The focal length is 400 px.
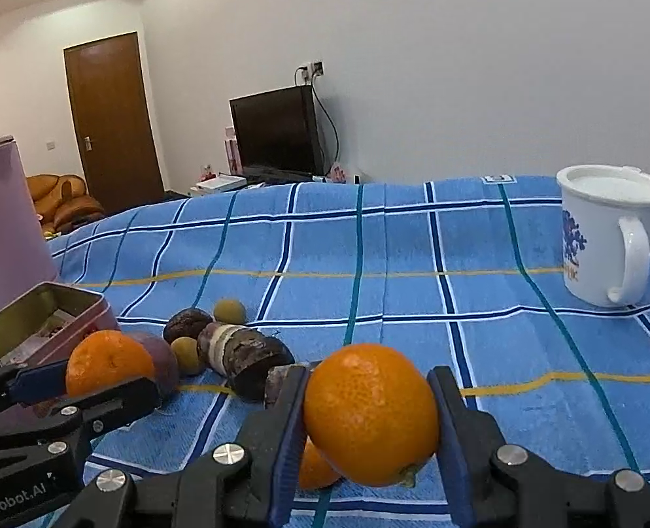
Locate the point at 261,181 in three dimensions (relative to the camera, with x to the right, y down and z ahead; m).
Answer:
(-0.369, -0.472, 2.253)

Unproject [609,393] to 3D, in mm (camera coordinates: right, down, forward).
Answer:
(158, 73, 175)

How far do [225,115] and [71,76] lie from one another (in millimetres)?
2316

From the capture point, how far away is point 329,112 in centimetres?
184.3

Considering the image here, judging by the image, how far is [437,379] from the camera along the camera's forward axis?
10.0cm

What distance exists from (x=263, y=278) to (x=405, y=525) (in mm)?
276

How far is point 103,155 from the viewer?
3.804 meters

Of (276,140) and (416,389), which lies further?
(276,140)

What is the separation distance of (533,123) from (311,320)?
116.1cm

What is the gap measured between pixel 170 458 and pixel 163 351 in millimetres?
70

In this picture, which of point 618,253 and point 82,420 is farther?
point 618,253

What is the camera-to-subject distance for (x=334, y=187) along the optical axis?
17.56 inches

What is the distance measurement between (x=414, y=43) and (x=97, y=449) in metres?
1.558

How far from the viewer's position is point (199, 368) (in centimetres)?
27.0

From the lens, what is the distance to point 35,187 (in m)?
3.090

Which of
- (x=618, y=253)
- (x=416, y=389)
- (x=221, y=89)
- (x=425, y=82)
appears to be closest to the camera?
(x=416, y=389)

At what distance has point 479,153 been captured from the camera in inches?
52.00

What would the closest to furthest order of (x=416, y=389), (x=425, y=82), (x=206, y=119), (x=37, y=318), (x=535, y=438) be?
(x=416, y=389) < (x=535, y=438) < (x=37, y=318) < (x=425, y=82) < (x=206, y=119)

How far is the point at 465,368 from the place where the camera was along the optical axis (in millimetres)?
232

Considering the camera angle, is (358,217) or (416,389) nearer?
(416,389)

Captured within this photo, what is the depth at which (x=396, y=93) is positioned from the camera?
59.16 inches

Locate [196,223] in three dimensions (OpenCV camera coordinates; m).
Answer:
(-0.156, -0.049, 0.468)

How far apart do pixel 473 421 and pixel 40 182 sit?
167.14 inches
